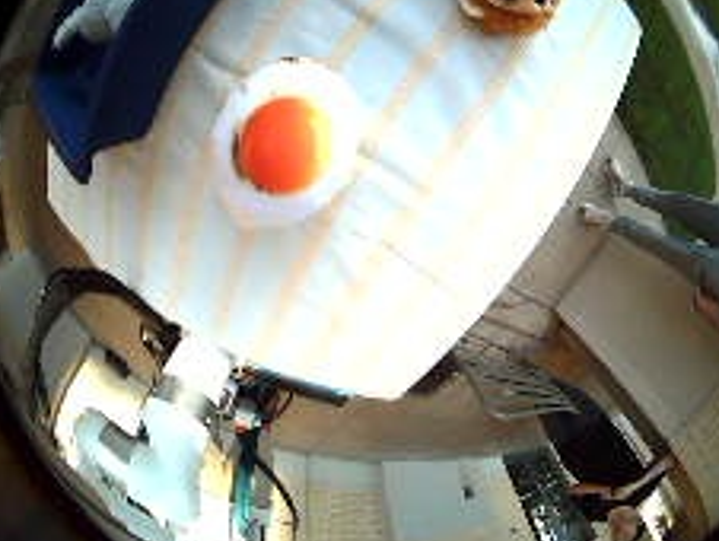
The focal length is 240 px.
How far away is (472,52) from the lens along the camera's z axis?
0.435ft

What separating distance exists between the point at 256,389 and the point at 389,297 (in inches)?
22.34

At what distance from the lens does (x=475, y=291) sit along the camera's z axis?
10.64 inches

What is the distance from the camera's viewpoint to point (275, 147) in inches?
5.03

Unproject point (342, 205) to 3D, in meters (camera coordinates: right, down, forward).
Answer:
(-0.017, -0.057, 0.213)

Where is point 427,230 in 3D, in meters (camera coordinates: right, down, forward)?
(0.066, -0.037, 0.227)

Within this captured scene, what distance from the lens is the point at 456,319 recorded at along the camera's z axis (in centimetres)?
29.4

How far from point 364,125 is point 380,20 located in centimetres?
9.3

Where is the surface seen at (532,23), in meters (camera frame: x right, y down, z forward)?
(0.129, -0.184, 0.086)

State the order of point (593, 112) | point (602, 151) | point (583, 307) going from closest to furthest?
1. point (593, 112)
2. point (602, 151)
3. point (583, 307)

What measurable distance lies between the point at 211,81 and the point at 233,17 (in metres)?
0.060

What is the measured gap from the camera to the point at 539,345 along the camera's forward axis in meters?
1.597

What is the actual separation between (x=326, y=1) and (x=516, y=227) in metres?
0.293

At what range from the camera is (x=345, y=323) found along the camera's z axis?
29.0 cm

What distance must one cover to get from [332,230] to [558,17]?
331 millimetres

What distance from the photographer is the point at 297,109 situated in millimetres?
119

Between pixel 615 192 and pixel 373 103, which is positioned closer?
pixel 373 103

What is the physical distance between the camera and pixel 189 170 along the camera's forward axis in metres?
0.196

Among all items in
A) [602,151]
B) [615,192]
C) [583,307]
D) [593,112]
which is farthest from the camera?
[583,307]

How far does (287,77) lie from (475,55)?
162 millimetres

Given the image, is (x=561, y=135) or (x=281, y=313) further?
(x=281, y=313)

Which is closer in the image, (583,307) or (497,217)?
(497,217)

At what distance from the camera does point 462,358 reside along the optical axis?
46.2 centimetres
